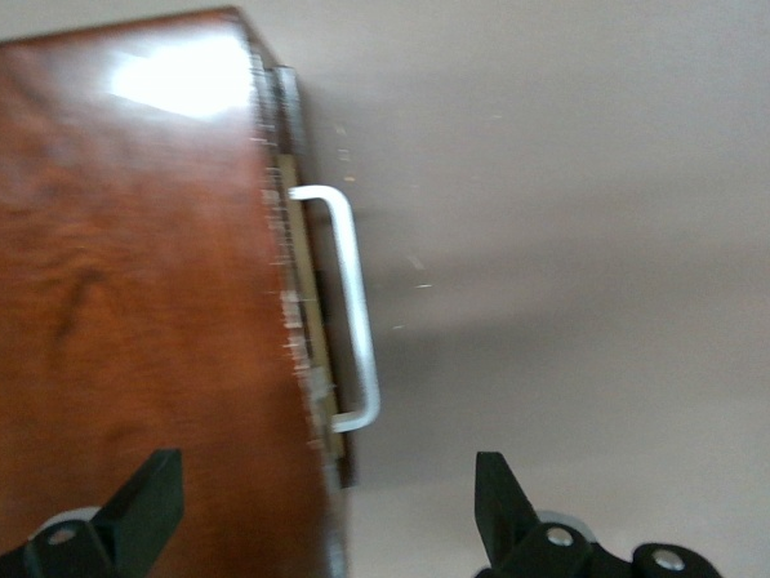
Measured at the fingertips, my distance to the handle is 0.187 m.
